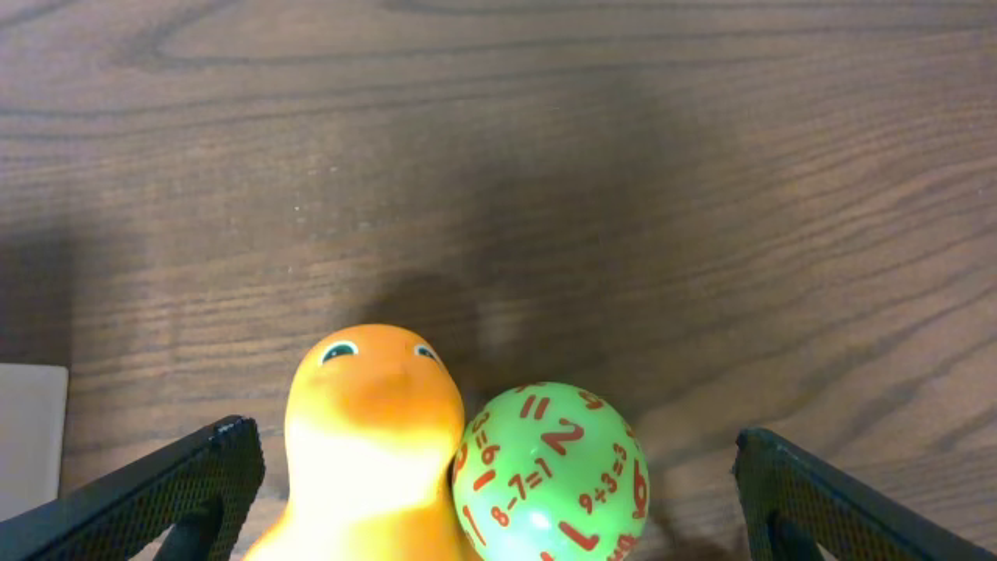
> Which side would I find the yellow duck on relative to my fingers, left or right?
The answer is left.
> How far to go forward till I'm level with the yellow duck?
51 millimetres or so.
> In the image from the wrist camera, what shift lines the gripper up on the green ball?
You'd go 17 millimetres to the right and 44 millimetres down.
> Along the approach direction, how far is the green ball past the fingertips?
Approximately 34 millimetres.
